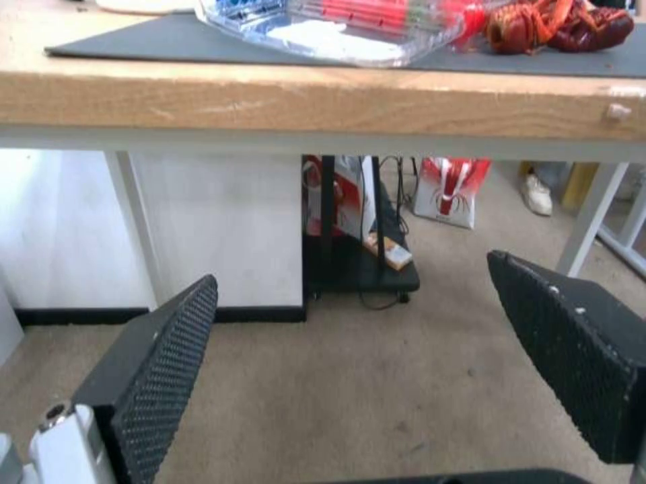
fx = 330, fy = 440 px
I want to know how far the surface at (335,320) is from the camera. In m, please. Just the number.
1.092

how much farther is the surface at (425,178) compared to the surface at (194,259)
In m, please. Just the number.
0.564

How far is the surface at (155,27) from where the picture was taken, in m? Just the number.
0.299

